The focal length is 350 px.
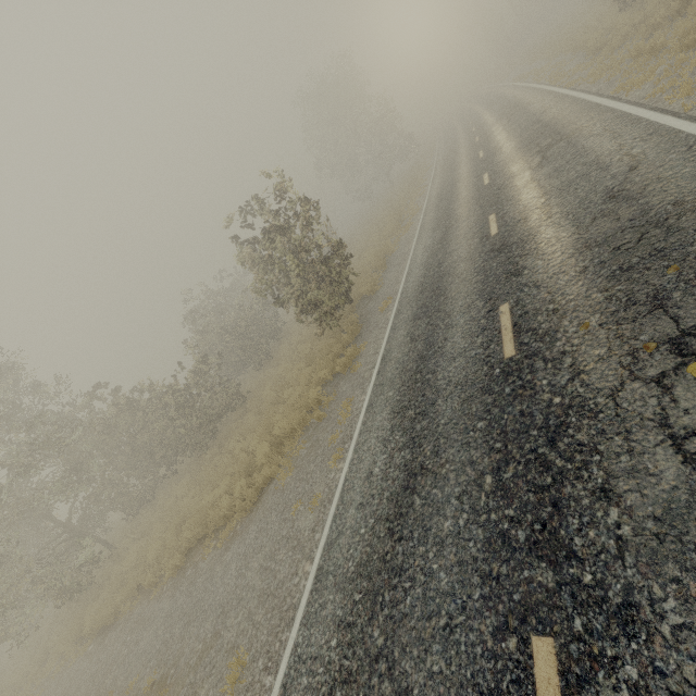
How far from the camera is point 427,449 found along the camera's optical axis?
5.30 metres

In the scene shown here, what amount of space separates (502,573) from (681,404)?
2.27 metres

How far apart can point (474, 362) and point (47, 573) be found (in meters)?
18.4

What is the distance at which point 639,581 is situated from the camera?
2576 millimetres

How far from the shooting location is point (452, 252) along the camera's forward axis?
1045 centimetres

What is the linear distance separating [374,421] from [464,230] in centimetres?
723

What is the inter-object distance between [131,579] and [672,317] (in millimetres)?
16796

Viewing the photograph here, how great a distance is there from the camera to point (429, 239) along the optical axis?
1366cm

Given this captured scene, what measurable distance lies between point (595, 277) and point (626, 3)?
18.8 meters

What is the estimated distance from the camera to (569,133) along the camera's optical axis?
10.2 m

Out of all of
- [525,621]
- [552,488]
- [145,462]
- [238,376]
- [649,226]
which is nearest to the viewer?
[525,621]

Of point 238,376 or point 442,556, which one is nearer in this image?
point 442,556

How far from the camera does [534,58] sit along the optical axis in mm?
25734

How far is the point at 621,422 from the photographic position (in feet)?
11.3

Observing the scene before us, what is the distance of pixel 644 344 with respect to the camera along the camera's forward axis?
150 inches

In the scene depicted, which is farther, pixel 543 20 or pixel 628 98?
pixel 543 20

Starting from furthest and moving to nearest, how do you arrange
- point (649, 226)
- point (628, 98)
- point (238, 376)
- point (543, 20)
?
1. point (543, 20)
2. point (238, 376)
3. point (628, 98)
4. point (649, 226)

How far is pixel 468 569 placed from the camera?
3.58 meters

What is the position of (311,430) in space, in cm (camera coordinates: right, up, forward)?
(-104, -235, 998)

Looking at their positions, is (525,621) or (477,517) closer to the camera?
(525,621)

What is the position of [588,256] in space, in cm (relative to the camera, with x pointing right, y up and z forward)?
(388, 148, 560)
